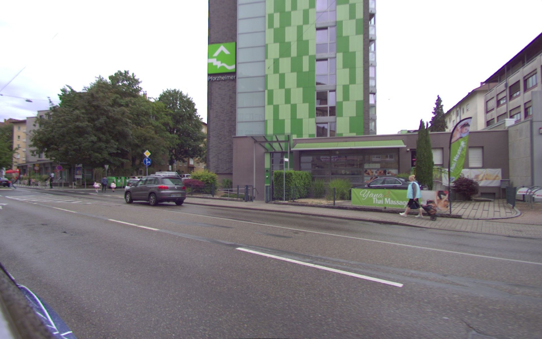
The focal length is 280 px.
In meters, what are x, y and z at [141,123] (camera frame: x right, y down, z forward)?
(-21.27, -7.45, 47.93)

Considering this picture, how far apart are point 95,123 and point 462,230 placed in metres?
41.5

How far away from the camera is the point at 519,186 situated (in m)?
16.0

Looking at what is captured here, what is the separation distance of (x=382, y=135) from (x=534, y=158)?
7836 mm

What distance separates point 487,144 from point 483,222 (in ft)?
32.9

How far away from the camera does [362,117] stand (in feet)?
74.1

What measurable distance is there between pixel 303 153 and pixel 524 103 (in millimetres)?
28882

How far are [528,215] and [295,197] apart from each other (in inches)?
430

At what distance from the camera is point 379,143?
61.7 ft

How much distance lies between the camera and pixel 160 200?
14.4m

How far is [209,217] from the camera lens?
36.5ft

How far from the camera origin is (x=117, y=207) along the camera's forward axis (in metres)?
15.1

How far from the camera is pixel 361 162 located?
20.0 m

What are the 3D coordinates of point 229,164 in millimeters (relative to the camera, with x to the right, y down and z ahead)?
(-3525, -348, 26992)

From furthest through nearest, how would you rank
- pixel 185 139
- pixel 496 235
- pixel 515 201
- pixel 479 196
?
1. pixel 185 139
2. pixel 479 196
3. pixel 515 201
4. pixel 496 235

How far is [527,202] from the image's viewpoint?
14382 millimetres

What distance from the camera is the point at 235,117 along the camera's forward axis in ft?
88.9

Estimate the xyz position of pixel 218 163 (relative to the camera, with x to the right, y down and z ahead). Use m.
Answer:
(-4.69, -0.50, 27.27)

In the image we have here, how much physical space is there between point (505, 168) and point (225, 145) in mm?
21178

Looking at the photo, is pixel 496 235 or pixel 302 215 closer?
pixel 496 235

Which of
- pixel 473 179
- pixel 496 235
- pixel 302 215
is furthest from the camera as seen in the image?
pixel 473 179

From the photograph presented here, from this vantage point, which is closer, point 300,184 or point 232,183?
point 300,184

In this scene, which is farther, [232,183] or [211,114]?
[211,114]
